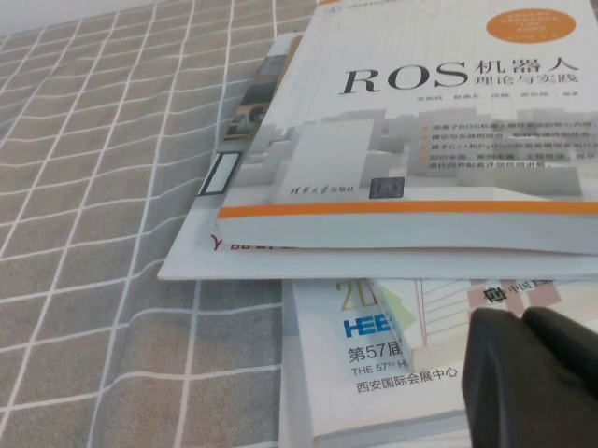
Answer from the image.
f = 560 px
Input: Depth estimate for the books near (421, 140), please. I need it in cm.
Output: 28.1 cm
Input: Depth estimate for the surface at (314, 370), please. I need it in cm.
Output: 24.9 cm
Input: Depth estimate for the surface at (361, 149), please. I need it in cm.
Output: 28.7 cm
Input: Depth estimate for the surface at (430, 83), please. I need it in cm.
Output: 32.1 cm
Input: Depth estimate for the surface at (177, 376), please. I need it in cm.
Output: 27.8 cm
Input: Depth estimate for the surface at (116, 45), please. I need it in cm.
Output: 65.1 cm
